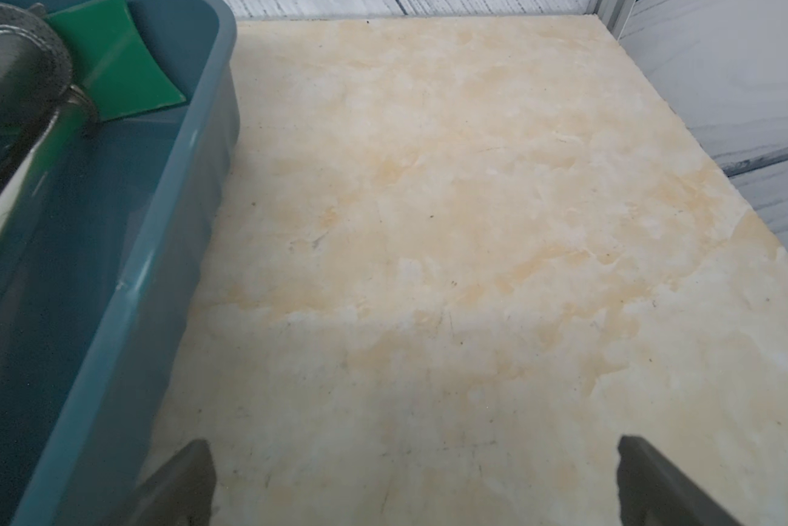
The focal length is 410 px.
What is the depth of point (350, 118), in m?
0.270
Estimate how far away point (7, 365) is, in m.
0.163
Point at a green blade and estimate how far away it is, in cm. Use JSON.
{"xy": [115, 66], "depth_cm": 22.9}
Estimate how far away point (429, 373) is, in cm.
17.5
